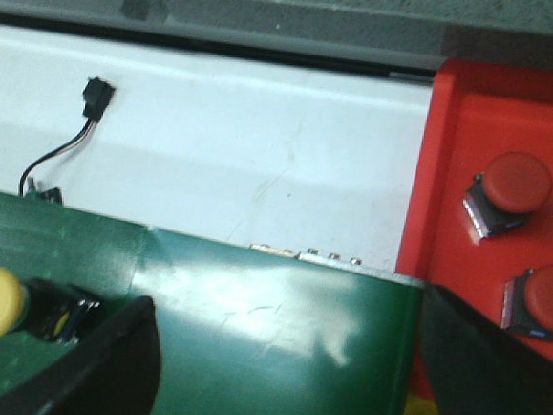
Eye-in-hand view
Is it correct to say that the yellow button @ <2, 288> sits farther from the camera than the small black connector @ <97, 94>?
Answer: no
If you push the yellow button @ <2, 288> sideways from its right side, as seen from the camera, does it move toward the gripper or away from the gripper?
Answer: away from the gripper
